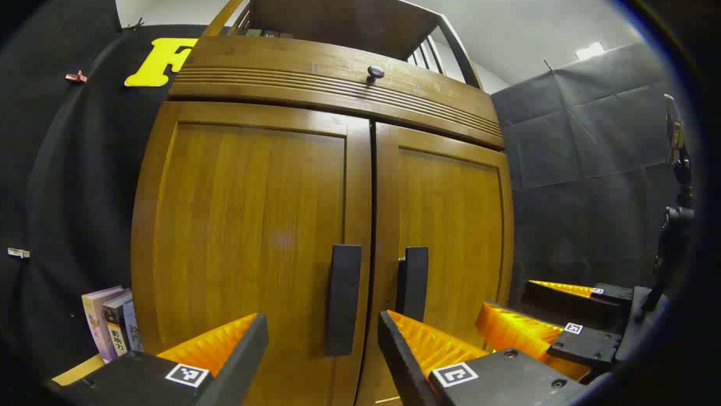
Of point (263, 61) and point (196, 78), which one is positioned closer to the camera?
point (196, 78)

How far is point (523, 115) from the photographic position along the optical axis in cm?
103.0

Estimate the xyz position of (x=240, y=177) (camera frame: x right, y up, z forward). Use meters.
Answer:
(-0.132, 0.032, 0.251)

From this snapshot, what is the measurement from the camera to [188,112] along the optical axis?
23.2 centimetres

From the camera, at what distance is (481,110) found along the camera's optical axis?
1.356ft

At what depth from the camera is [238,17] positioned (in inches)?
16.25

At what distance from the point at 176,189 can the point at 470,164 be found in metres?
0.422

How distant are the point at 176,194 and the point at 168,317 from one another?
16.4cm

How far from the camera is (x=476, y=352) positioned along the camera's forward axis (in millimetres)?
87

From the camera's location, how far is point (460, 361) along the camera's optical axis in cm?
8.2

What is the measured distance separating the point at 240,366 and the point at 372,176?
28.2cm

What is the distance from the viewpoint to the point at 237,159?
0.252m

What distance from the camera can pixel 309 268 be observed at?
265mm

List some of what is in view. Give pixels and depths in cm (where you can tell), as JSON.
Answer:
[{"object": "dark stand", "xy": [673, 225]}, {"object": "wooden shoe cabinet", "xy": [332, 81], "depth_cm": 31.2}, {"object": "dark upright handle", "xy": [343, 299], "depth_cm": 23.8}, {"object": "small dark knob", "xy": [375, 72], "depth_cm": 31.8}]

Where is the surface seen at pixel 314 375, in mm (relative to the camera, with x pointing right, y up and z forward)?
(-47, -253, 243)

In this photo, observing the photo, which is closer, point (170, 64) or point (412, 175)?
point (412, 175)

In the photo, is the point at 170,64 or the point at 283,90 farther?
the point at 170,64

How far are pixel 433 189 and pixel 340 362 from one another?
0.294m
